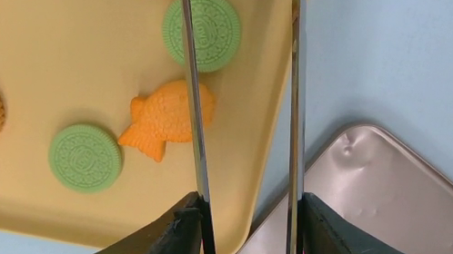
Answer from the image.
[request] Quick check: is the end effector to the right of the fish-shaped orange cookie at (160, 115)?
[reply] Yes
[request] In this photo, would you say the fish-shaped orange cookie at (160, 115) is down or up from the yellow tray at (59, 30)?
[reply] Down
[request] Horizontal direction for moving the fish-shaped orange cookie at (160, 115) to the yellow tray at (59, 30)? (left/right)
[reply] Left
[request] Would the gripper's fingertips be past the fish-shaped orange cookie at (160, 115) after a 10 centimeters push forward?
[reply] Yes
